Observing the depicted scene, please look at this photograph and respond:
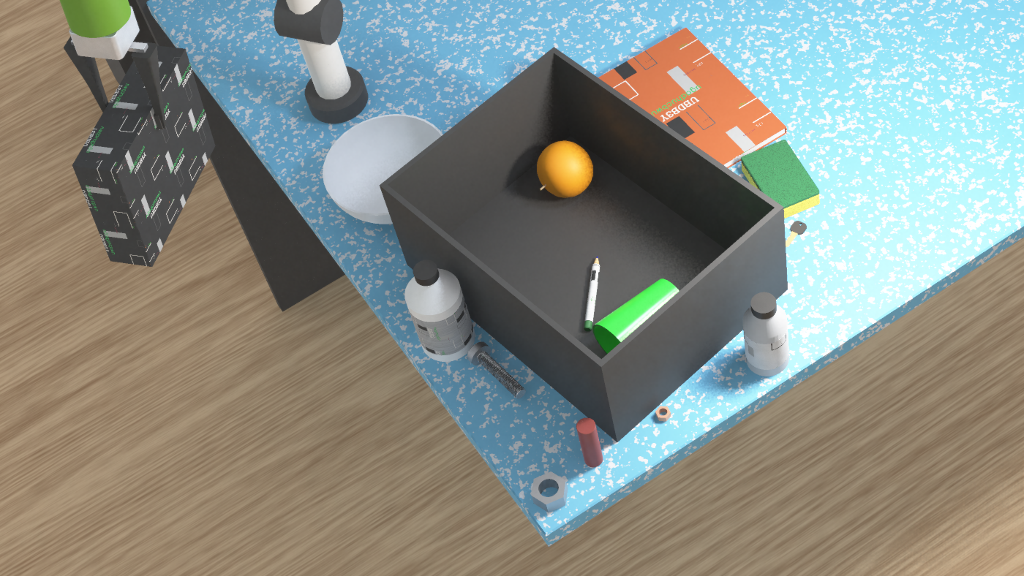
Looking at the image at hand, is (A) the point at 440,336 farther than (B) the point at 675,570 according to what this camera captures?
No

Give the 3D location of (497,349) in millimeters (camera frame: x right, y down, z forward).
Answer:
(-18, 77, 2221)

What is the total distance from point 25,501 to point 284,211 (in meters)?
0.711

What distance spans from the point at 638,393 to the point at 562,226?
322mm

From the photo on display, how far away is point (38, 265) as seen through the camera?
352.8 centimetres

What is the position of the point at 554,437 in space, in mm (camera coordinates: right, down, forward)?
(51, 182, 2133)

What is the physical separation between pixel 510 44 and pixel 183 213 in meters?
1.237

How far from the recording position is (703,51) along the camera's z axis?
2.438 m

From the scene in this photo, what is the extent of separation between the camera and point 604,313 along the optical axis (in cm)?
222.3

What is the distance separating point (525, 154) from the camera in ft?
7.718

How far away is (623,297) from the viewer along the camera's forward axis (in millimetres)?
2233

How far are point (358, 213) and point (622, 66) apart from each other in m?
0.437

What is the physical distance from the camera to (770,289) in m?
2.169

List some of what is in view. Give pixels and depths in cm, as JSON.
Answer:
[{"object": "bottle", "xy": [766, 335], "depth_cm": 206.6}, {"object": "cylinder", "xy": [589, 442], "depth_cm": 205.3}]

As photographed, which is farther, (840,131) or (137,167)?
(840,131)

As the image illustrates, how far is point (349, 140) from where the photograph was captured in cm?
239.5

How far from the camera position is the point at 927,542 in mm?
2883

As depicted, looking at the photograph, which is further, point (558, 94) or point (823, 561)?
point (823, 561)
